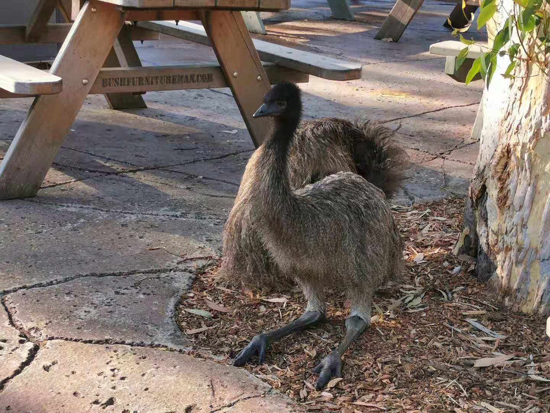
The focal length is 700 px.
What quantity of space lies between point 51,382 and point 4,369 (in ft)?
0.55

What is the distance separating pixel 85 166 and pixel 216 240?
52.7 inches

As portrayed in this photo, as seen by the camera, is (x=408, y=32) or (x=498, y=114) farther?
(x=408, y=32)

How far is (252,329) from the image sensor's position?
2.69 metres

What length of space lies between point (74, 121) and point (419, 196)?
2.63 m

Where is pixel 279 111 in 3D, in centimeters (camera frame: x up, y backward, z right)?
(34, -249, 2)

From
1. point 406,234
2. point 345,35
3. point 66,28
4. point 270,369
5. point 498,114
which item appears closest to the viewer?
point 270,369

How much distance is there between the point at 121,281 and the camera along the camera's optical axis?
2.88 metres

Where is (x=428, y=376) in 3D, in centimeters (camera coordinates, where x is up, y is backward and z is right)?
(-58, -238, 52)

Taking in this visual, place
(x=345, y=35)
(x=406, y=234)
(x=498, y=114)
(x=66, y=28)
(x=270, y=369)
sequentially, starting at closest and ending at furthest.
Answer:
(x=270, y=369), (x=498, y=114), (x=406, y=234), (x=66, y=28), (x=345, y=35)

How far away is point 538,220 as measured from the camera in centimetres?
265

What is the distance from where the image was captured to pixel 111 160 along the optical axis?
4461 mm

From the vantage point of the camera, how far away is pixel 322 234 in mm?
2557

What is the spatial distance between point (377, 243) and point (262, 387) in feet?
2.60

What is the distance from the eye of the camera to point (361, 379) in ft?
7.82

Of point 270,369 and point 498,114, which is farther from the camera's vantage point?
point 498,114

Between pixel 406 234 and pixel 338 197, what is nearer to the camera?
pixel 338 197

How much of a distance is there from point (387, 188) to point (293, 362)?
3.88ft

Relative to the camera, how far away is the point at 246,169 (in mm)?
2998

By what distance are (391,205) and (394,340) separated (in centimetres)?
144

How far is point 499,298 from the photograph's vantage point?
2.85 metres

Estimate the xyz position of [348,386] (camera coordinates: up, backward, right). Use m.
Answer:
(-0.60, -2.34, 0.24)

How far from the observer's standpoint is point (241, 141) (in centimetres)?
504
